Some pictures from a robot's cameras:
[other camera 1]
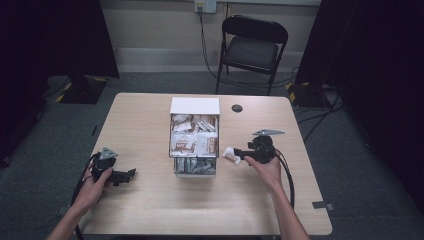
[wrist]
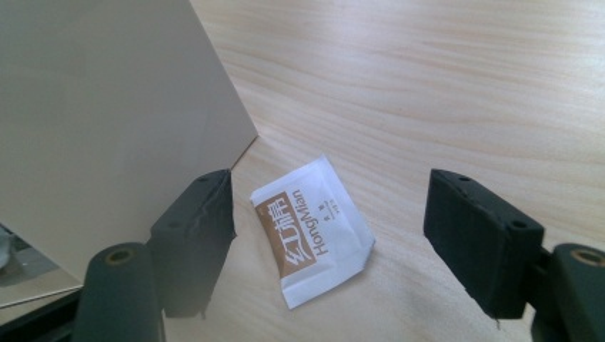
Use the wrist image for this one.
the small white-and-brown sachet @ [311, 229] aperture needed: 46mm
